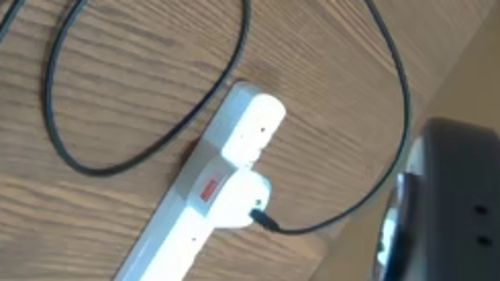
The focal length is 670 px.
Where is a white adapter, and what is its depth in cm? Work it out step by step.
Location: (219, 192)
Opposite edges: (173, 185), (239, 226)
Size in pixels = √((239 - 173)² + (226 - 185)²) = 78 px
Real size ≈ 6.2 cm
Depth = focal length · real size / size in pixels = 670 · 6.2 / 78 = 53.3 cm
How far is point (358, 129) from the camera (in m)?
0.744
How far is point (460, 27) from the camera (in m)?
0.801
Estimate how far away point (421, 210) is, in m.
0.063
